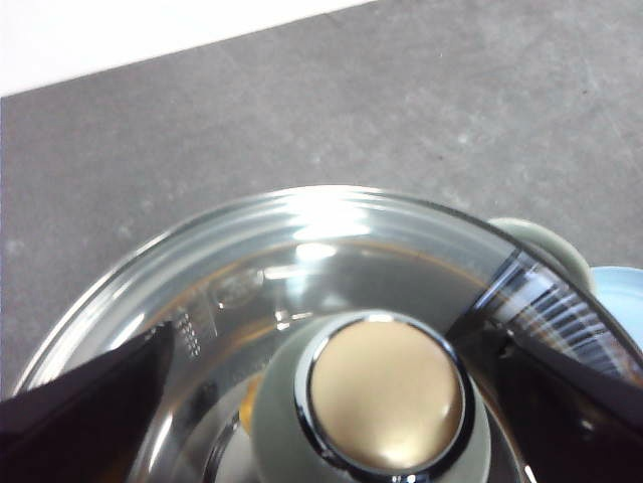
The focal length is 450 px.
| camera-to-pixel (x=195, y=243) distance | 214mm |
| the knob located at (x=387, y=394) z-depth | 119mm |
| nearer the camera, pixel (x=506, y=101) or pixel (x=454, y=439) | pixel (x=454, y=439) |
| pixel (x=106, y=246) / pixel (x=506, y=101) distance | 445mm |
| depth of pixel (x=297, y=365) | 130mm |
| camera-to-pixel (x=106, y=246) distance | 375mm |
| pixel (x=187, y=177) distance from viewpoint | 423mm |
